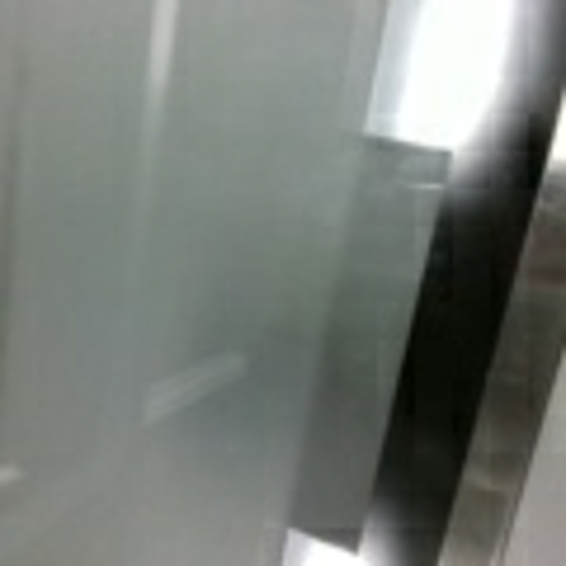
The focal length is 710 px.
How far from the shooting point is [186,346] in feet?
0.688

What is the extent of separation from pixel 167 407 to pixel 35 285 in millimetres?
53

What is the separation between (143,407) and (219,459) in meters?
0.028

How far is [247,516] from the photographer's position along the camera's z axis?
218 mm

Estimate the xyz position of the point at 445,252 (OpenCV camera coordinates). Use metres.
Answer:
(0.034, -0.013, 0.173)

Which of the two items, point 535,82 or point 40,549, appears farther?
point 40,549

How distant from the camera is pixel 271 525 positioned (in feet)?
0.713

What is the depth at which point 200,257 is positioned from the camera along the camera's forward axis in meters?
0.202

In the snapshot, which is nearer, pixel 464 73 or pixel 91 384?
pixel 464 73

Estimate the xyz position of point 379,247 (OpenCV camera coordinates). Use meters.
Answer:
(0.019, -0.015, 0.182)

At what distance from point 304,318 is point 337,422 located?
3.1 cm

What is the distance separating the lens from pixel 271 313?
20.0cm

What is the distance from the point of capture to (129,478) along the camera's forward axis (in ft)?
0.723

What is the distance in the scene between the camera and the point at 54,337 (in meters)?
0.214

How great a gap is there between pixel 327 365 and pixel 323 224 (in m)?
0.040

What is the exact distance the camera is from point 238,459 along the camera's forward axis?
0.214 meters

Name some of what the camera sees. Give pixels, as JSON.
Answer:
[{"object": "door glass", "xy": [176, 285]}]
